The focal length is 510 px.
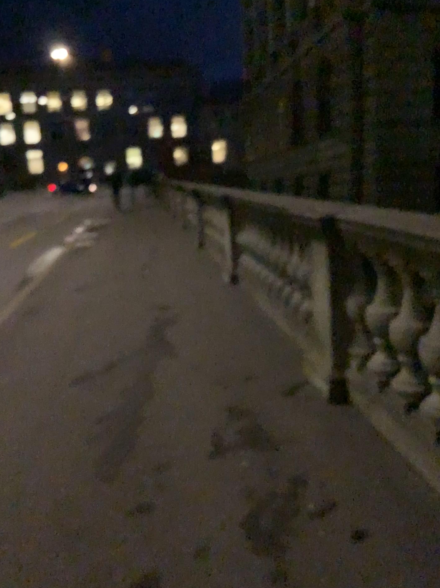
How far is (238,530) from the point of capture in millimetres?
1947

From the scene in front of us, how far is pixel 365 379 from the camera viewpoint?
2.64 m

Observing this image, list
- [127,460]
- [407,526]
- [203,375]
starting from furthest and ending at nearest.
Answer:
[203,375] → [127,460] → [407,526]

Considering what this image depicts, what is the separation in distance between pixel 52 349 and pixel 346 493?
9.57 ft

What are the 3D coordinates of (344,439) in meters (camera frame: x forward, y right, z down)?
(2.48, 0.60, 0.70)

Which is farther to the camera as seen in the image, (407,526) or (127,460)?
(127,460)

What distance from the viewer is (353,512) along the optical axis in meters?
1.99

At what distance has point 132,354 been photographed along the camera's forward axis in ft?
13.1

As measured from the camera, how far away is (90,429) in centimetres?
285

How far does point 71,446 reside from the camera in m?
2.68

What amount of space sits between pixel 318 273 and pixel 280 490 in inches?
51.9

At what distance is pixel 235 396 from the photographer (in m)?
3.09

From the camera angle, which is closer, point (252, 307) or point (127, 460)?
point (127, 460)

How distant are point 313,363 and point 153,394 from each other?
41.4 inches

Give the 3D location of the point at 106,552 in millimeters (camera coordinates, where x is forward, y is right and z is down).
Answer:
(1898, -419, 952)

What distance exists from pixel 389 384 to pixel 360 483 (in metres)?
0.53

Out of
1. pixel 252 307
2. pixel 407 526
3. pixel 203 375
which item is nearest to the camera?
pixel 407 526

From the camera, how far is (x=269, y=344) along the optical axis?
3.87 meters

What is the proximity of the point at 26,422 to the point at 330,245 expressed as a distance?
2.03m

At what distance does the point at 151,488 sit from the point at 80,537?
368 mm

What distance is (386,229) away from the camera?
84.7 inches

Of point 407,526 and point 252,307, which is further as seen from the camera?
point 252,307

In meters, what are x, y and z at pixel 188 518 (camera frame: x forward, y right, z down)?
(2.03, -0.12, 0.89)
